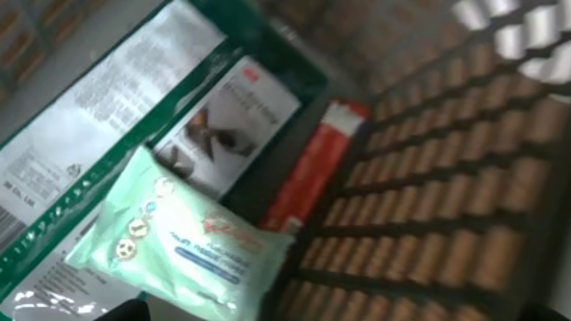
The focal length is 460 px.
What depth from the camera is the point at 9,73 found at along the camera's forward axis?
30.6 centimetres

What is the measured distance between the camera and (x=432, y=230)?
0.224m

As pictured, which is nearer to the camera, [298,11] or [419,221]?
[419,221]

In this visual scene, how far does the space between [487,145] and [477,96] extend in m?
0.052

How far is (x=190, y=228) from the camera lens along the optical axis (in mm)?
317

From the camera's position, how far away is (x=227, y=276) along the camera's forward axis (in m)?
0.318

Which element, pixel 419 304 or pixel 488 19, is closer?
pixel 419 304

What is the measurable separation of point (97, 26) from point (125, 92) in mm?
55

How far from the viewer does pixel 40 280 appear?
0.302 meters

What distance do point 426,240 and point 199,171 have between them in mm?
182

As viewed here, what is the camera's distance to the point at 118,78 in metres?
0.343

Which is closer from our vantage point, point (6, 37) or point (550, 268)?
point (550, 268)

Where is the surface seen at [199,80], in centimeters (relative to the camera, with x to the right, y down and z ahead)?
(-6.5, -6.1, 35.8)

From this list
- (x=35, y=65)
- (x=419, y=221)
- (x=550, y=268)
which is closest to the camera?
(x=550, y=268)

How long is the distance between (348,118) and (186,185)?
14.6 centimetres

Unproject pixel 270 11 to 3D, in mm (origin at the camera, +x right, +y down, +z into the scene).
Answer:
(-11, -126, 390)

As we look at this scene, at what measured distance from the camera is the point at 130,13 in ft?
1.189

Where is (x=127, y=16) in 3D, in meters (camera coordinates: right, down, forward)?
(-0.119, -0.110, 0.361)

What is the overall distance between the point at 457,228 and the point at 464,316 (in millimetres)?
48

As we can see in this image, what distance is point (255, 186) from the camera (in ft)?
1.169

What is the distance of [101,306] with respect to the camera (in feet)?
1.011

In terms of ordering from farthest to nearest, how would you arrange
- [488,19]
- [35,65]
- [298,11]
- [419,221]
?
[298,11]
[35,65]
[488,19]
[419,221]

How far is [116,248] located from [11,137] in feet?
0.334
